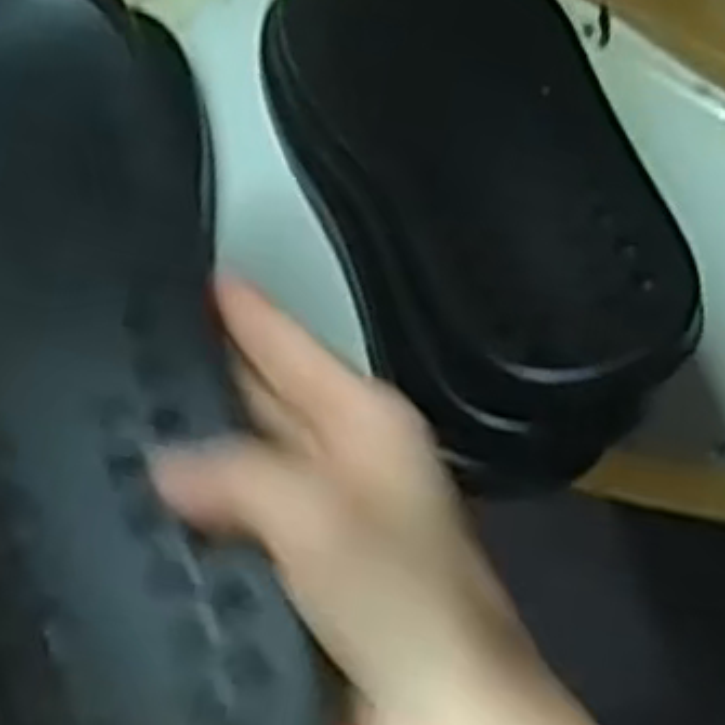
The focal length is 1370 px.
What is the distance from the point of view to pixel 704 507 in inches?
21.66

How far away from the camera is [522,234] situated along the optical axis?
1.731 ft

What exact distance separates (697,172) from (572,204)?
13.9 centimetres

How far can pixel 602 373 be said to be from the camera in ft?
1.576

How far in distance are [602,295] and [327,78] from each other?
7.51 inches

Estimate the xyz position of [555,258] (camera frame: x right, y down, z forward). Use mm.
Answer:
(73, -39, 515)

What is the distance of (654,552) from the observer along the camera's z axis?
51.78 inches

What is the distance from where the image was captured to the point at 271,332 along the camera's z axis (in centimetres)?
38.2

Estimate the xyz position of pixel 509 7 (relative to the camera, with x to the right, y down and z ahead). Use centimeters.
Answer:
(6.6, -15.8, 61.1)

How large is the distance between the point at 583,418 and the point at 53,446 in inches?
7.97

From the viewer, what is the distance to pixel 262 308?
390 mm

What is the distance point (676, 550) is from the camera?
1.308 meters

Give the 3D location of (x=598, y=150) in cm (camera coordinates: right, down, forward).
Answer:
(9.3, -8.4, 54.0)

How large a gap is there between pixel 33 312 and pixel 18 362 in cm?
1.6

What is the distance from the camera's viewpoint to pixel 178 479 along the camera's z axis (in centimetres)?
34.9
